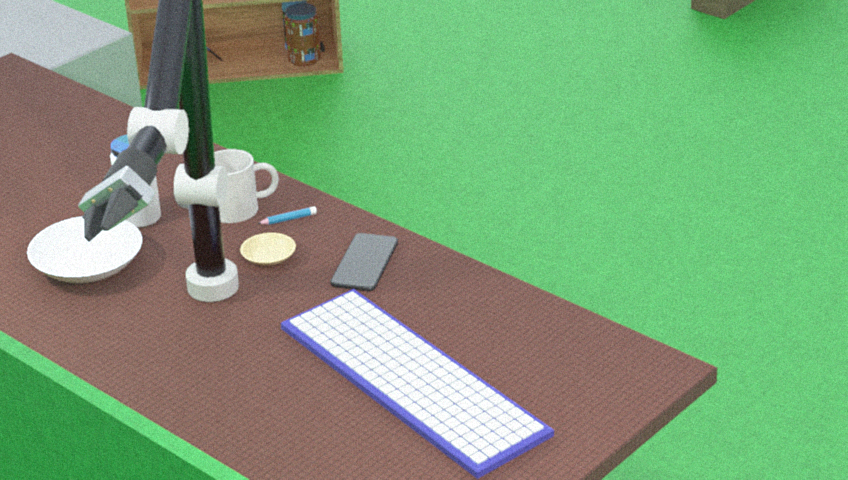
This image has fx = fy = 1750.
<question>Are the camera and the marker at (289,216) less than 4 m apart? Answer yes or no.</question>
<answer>yes</answer>
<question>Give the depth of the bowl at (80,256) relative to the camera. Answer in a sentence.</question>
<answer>The bowl at (80,256) has a depth from the camera of 2.67 m.</answer>
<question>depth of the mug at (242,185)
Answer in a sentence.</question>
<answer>The range from the camera to the mug at (242,185) is 2.71 m.</answer>
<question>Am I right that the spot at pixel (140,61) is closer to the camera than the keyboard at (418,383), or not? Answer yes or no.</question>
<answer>no</answer>
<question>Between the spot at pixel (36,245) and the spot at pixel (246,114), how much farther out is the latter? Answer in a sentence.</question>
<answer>From the camera, the spot at pixel (246,114) is more distant than the spot at pixel (36,245) by 1.84 m.</answer>
